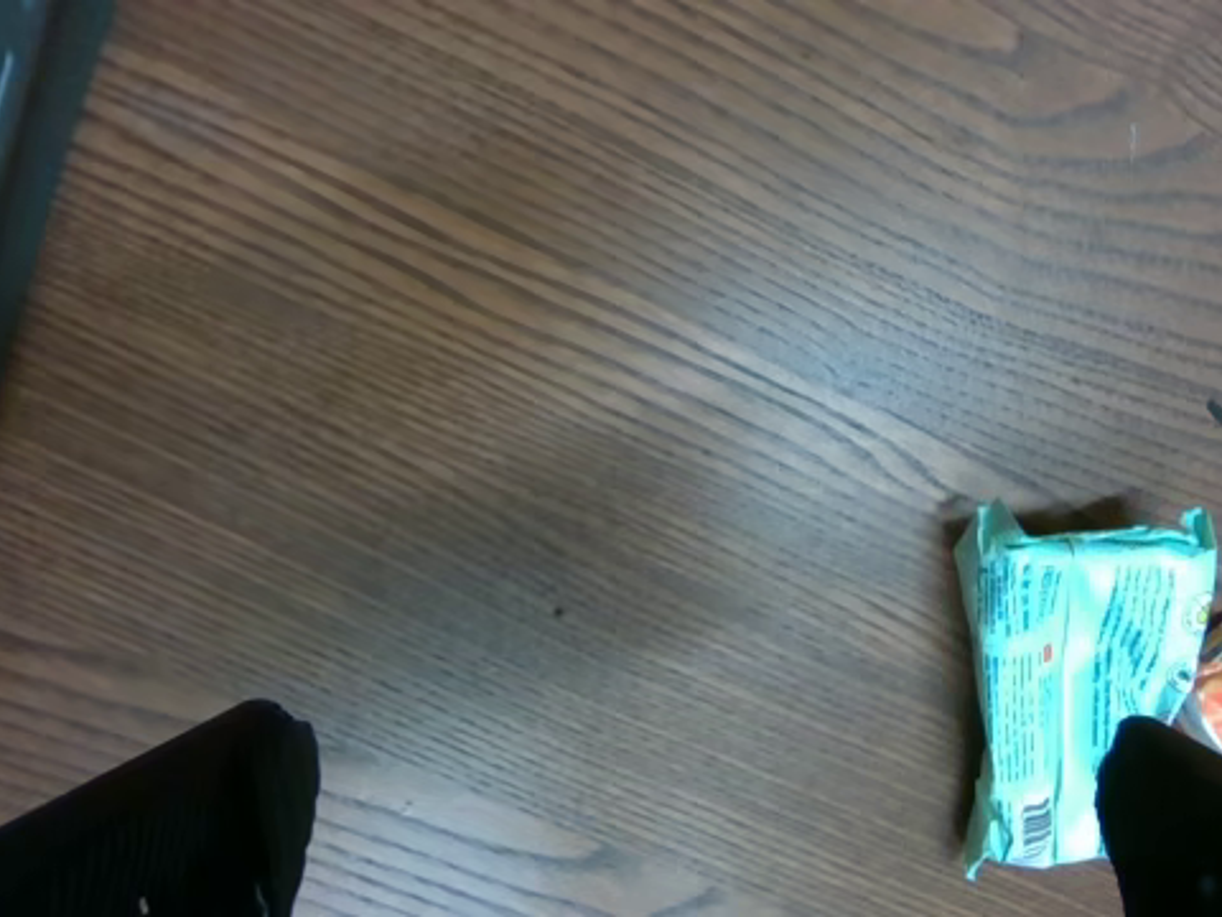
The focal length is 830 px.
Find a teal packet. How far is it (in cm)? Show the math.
Position in the image: (1090, 599)
Edges: (978, 690), (1191, 683)
Size in pixels = √((1191 - 978)² + (690 - 683)²) = 213 px
Physical size ≈ 6.6 cm
Depth = focal length · physical size / size in pixels = 830 · 6.6 / 213 = 25.7 cm
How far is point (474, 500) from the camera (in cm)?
24.9
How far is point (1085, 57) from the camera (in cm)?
25.0
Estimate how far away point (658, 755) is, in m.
0.26
